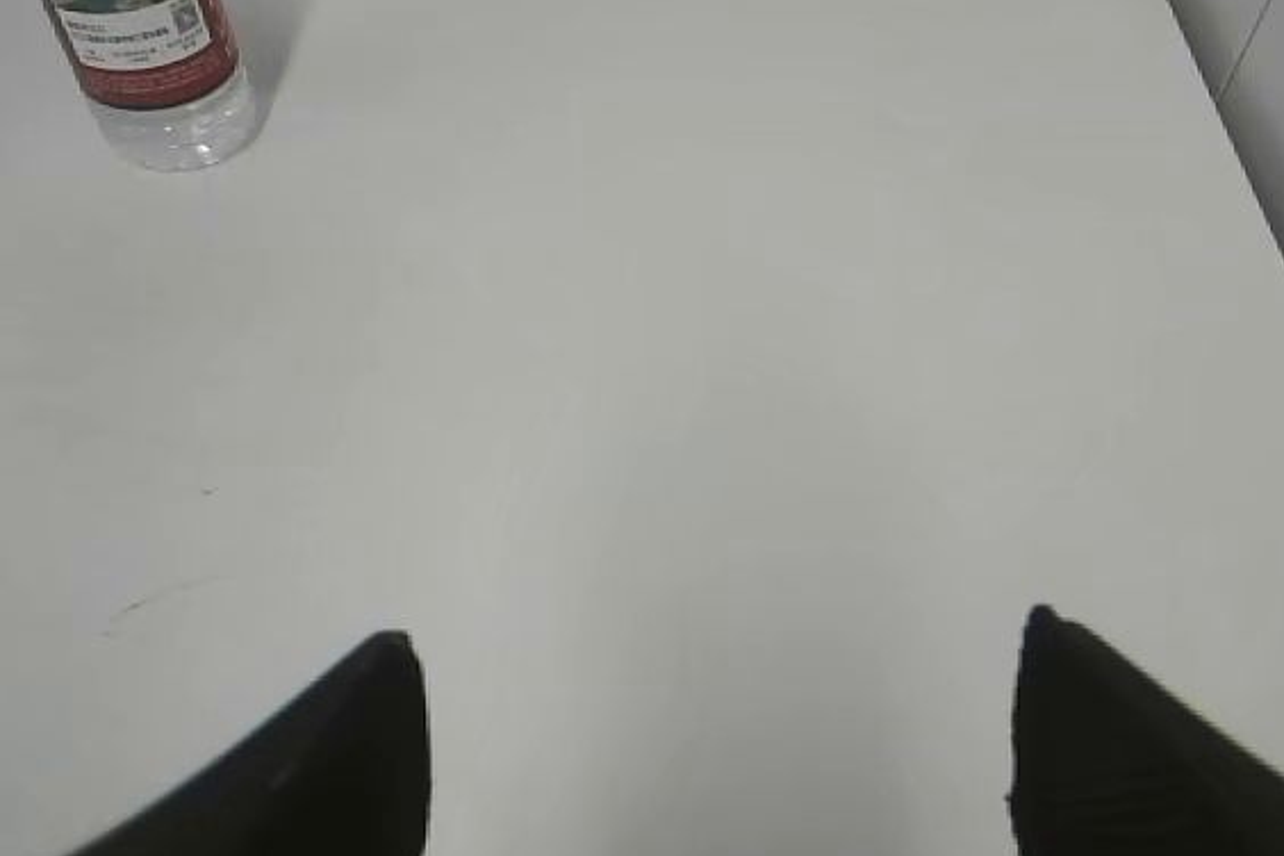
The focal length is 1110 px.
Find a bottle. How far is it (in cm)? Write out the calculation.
Location: (144, 30)
Endpoints: (78, 75), (228, 21)
Span in the image = sqrt((228 - 78)**2 + (75 - 21)**2) = 159 px
Physical span ~ 5.5 cm
Depth = focal length * physical span / span in the image = 1110 * 5.5 / 159 = 38.4 cm
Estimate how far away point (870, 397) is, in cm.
40.4
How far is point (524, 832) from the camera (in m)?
0.307
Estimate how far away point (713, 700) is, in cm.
33.3
